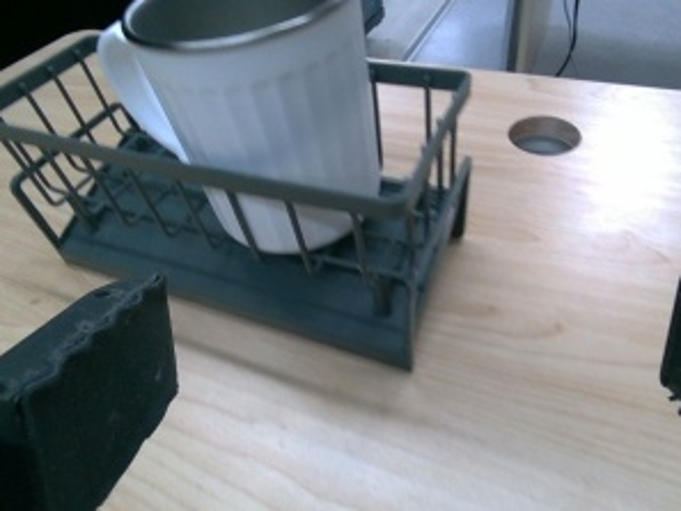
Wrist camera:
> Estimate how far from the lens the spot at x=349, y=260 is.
23.8cm from the camera.
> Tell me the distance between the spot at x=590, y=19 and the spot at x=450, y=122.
Approximately 221.7cm.
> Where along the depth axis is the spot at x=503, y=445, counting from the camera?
Close to 20.2cm.
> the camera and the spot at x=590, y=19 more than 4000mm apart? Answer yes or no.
no
